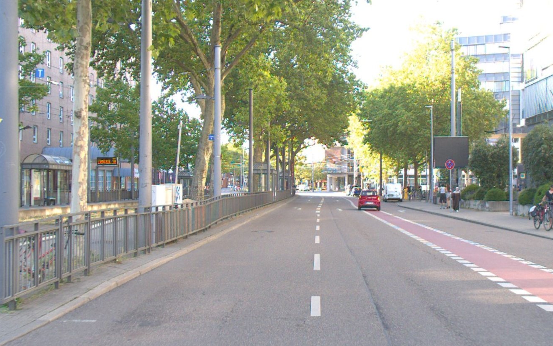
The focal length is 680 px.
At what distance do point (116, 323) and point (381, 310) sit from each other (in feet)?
10.3

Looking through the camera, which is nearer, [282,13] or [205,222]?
[282,13]

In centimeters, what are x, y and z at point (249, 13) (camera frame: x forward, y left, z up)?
(1297, 51, 289)

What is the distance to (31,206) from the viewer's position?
4250 centimetres

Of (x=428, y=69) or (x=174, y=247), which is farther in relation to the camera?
(x=428, y=69)

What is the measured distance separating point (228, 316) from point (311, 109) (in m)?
49.4

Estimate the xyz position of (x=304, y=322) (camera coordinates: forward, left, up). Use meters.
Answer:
(7.48, -0.31, -1.57)

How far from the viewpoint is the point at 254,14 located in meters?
13.1

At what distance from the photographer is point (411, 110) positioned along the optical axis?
79.4 meters

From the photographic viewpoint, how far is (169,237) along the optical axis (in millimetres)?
16763

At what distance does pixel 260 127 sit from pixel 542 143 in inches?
918

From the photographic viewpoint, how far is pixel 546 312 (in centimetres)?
826

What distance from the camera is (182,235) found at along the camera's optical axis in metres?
18.2

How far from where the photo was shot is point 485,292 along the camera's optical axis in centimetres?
984

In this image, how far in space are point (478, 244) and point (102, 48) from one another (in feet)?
82.4

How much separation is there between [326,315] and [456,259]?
7.18m

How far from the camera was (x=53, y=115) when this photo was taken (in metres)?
78.3

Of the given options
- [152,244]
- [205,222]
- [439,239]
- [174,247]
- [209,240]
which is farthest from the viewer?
[205,222]

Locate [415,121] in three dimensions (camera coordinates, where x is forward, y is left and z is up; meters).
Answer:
(78.35, -16.17, 5.73)

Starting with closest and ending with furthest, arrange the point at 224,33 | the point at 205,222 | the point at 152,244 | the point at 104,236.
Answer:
the point at 104,236
the point at 152,244
the point at 205,222
the point at 224,33

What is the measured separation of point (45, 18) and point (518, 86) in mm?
56768

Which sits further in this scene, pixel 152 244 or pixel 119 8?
pixel 152 244

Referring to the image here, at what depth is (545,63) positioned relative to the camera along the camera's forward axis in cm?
5380
